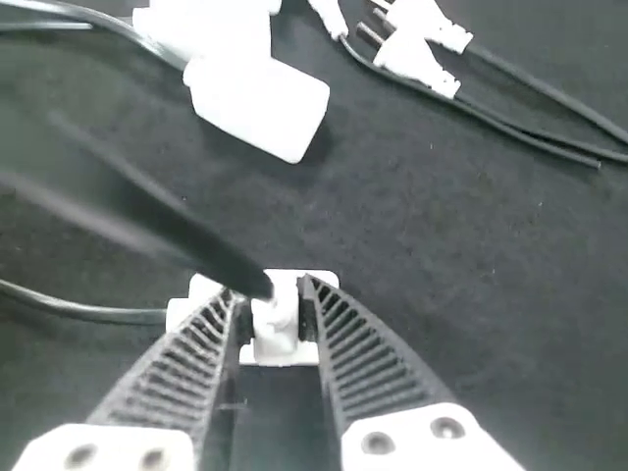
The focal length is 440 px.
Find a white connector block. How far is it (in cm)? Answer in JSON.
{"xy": [271, 105], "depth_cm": 17.0}
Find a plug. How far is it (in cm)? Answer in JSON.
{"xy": [404, 54], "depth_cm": 19.9}
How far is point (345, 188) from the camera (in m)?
0.183
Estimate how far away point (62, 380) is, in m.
0.150
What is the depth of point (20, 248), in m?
0.165
